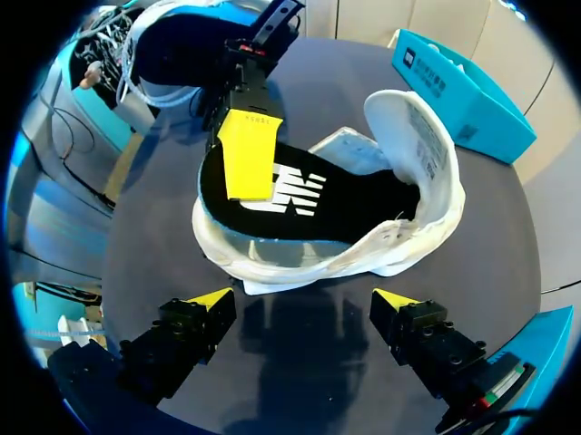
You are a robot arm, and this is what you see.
(1) How far does pixel <205, 281> sit from the black insole at <309, 205>? Answer in centimeters. Return JSON.
Solution: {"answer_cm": 16.8}
(2) For this image, is the camera closer to the black insole at <309, 205> or not, when compared with pixel <163, 281>? Return JSON.
Solution: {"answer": true}
(3) Need the farther of pixel <232, 254> and pixel <304, 355> from the camera. Return JSON.
Solution: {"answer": "pixel <304, 355>"}
(4) At what distance from the camera does pixel <149, 146> appear? Answer in centimeters. Return JSON.
Solution: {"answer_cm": 28.2}
(5) Quick check: how far is pixel <163, 281> from pixel <304, 355>? Answer in centimeters. Return JSON.
Solution: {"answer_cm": 19.9}
(6) Tell which is farther away: pixel <376, 343> or pixel <188, 211>. Return JSON.
Solution: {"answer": "pixel <188, 211>"}
